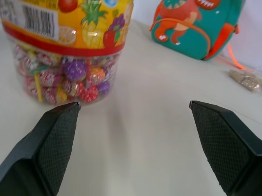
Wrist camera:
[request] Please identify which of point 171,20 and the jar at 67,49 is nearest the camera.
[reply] jar at 67,49
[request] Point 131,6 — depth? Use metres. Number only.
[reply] 0.174
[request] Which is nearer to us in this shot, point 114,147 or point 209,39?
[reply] point 114,147
